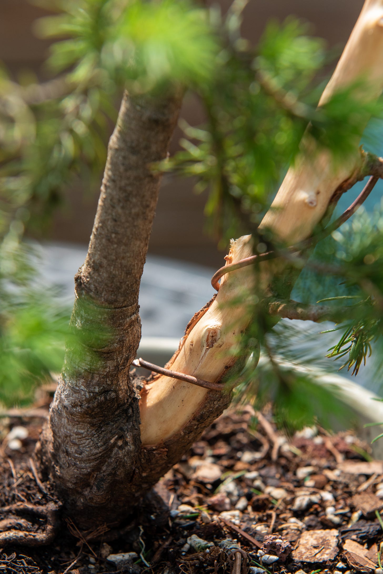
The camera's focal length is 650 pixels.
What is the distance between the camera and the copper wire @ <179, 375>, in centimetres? 29.3 centimetres
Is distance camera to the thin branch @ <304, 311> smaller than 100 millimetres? no
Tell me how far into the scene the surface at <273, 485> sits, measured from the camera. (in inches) 15.6 inches
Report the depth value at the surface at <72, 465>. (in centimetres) 31.4 centimetres
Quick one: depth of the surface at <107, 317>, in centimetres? 28.3 centimetres
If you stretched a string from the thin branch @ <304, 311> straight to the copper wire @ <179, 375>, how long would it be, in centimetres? 7.4 centimetres
